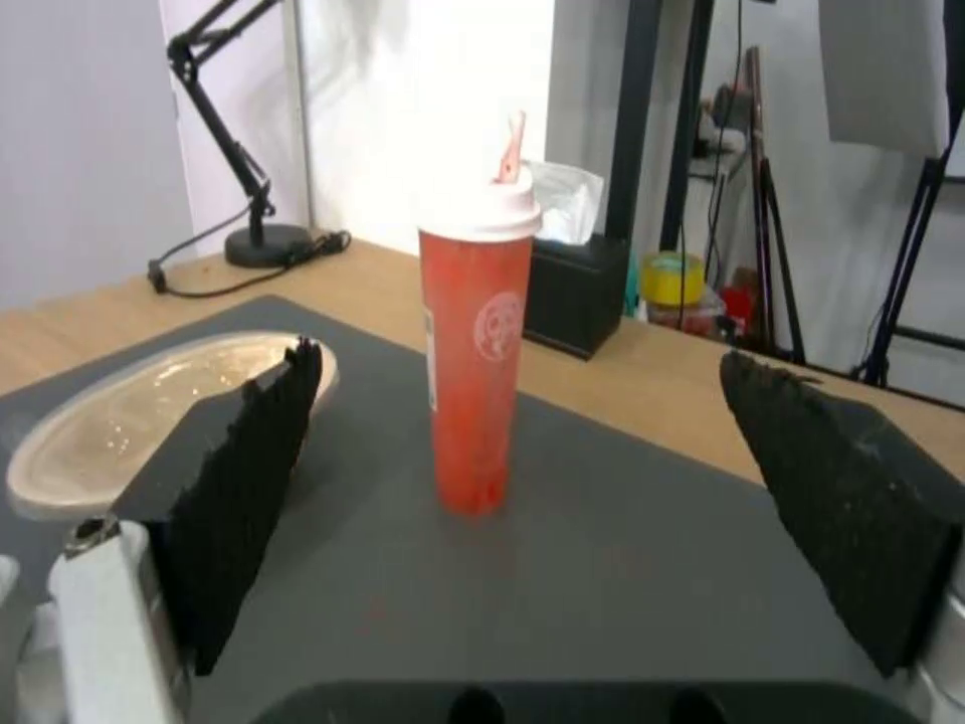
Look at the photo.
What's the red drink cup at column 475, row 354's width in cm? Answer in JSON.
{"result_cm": 6.8}

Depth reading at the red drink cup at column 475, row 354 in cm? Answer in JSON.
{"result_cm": 32.9}

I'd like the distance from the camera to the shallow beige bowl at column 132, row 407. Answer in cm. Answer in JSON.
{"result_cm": 37.5}

